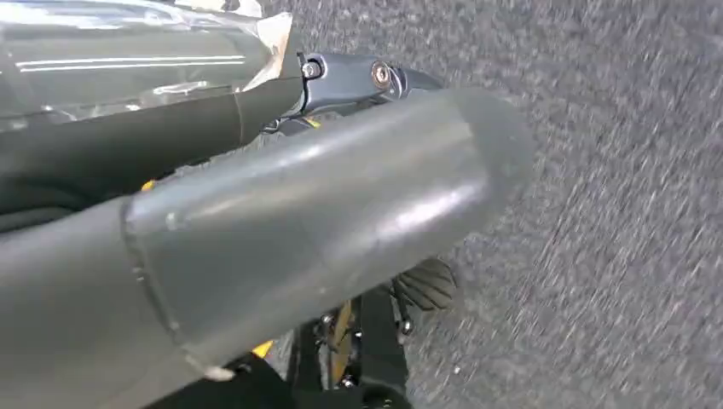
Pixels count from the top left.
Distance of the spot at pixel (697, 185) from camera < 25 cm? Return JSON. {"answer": false}
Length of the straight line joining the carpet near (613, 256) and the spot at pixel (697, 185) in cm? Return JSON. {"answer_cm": 12.5}
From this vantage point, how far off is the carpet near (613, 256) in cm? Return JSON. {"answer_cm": 47.8}
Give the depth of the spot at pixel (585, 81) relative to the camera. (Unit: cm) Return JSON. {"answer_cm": 45.0}
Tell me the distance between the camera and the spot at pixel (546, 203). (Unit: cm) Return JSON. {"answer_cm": 49.5}
